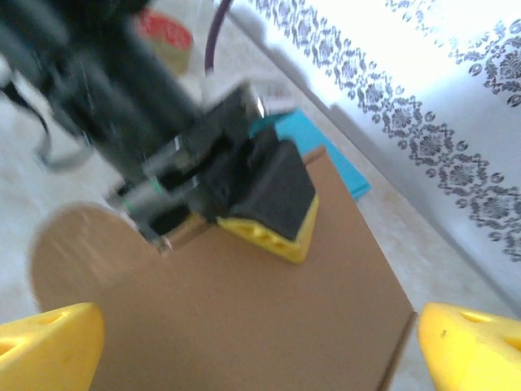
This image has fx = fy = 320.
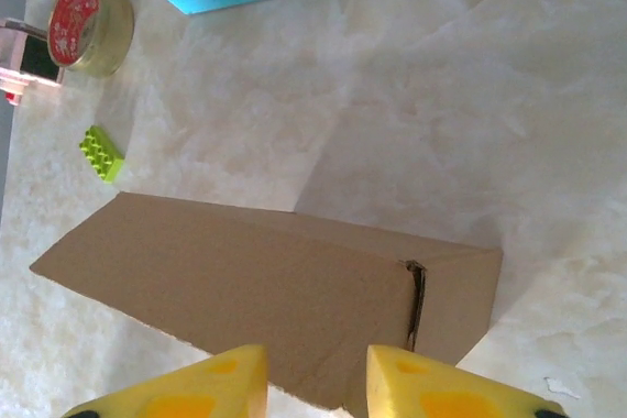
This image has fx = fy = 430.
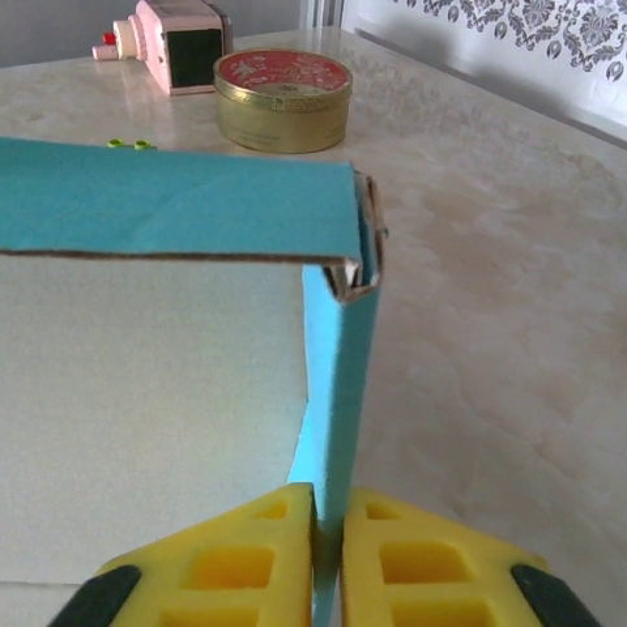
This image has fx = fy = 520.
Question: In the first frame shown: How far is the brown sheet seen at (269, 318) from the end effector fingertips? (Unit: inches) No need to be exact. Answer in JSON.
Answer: {"result_in": 3}

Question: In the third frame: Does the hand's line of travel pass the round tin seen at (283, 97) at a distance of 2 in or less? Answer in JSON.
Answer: {"result": false}

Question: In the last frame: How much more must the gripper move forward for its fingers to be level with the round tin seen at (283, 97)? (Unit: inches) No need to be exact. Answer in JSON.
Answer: {"result_in": 11}

